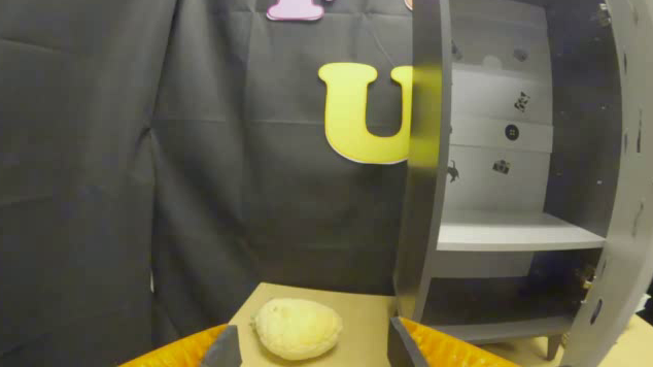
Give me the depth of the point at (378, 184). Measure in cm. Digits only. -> 88.0
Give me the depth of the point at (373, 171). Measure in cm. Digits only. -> 87.8
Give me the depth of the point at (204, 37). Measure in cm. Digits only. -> 86.2
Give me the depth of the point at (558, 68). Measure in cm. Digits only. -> 62.5
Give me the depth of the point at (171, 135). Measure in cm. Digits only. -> 87.7
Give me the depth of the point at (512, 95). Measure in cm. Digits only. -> 69.7
